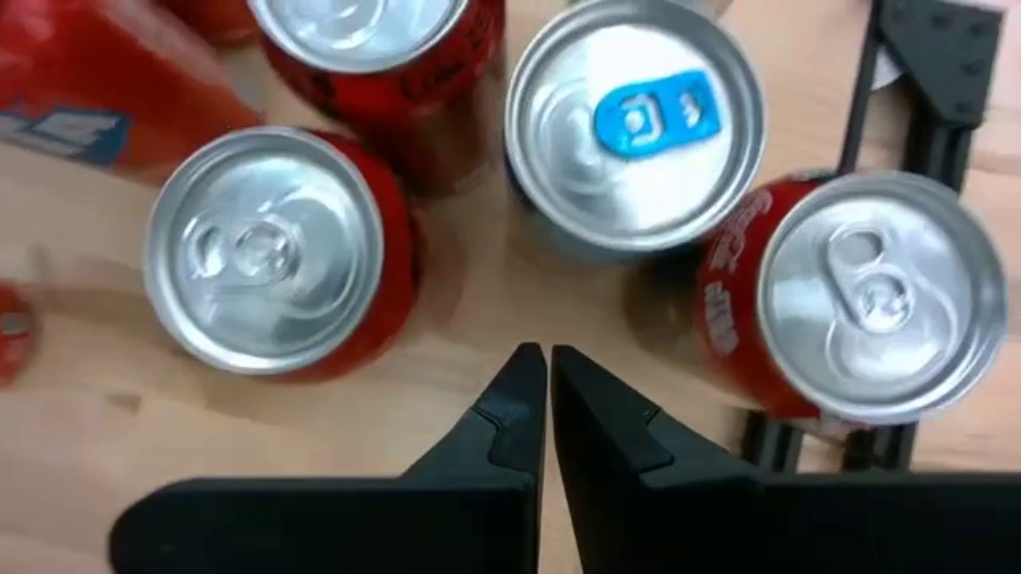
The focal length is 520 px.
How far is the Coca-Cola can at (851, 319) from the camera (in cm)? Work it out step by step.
Real span: about 5.4 cm
Opposite edges: (851, 174), (851, 423)
Apparent span = 423 - 174 = 249 px
Distance from the camera = focal length * real span / apparent span = 520 * 5.4 / 249 = 11.3 cm
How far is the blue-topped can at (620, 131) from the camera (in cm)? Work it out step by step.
Real span: about 6.5 cm
Opposite edges: (504, 131), (764, 131)
Apparent span = 764 - 504 = 260 px
Distance from the camera = focal length * real span / apparent span = 520 * 6.5 / 260 = 13.0 cm
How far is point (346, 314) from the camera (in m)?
0.113
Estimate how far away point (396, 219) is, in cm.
12.0
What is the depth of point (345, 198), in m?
0.115
